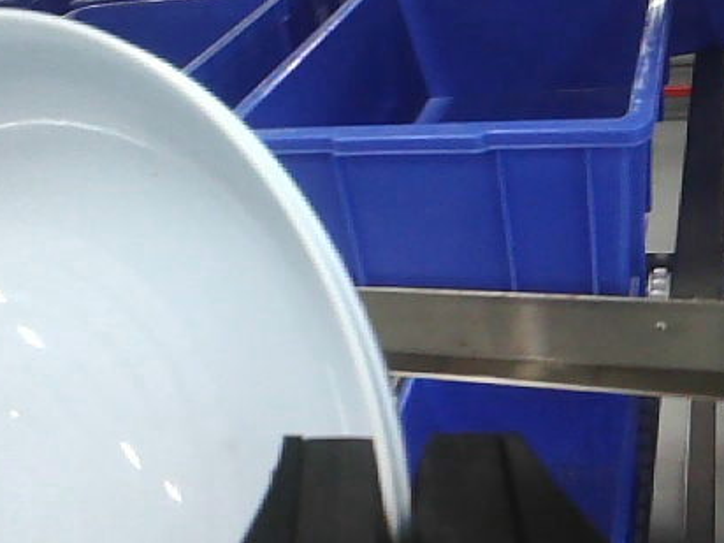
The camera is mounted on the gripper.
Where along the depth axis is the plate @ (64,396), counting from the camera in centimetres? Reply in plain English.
The estimated depth of the plate @ (64,396) from the camera is 17 centimeters.
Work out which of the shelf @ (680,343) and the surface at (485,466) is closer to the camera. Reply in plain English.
Between the shelf @ (680,343) and the surface at (485,466), the lens is nearest to the surface at (485,466).
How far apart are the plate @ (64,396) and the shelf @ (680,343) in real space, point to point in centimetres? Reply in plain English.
The distance of the plate @ (64,396) from the shelf @ (680,343) is about 60 centimeters.
